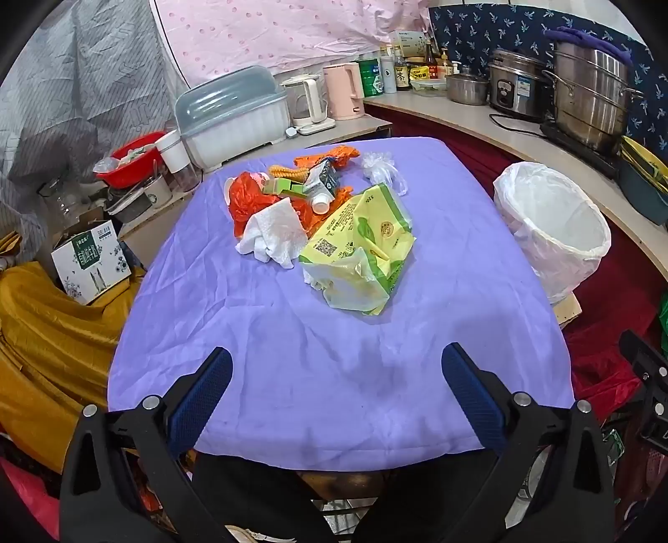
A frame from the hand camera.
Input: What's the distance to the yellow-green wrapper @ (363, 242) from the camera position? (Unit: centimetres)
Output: Approximately 26.2 cm.
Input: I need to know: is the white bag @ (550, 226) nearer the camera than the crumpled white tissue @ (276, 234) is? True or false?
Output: false
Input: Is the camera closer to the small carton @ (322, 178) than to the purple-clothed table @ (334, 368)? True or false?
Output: false
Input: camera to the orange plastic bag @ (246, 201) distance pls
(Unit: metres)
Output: 0.357 m, roughly.
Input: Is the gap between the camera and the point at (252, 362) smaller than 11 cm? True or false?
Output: false
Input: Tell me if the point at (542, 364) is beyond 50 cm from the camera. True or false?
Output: false
